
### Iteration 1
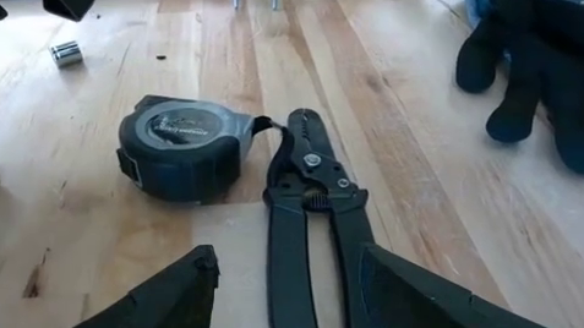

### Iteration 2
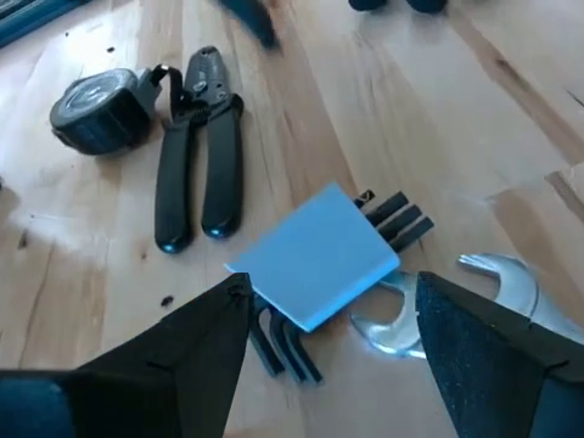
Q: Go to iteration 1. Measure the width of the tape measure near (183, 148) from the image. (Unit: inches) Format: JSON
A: {"result_in": 2.5}
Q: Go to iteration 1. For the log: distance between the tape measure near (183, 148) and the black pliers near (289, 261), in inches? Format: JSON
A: {"result_in": 2.8}
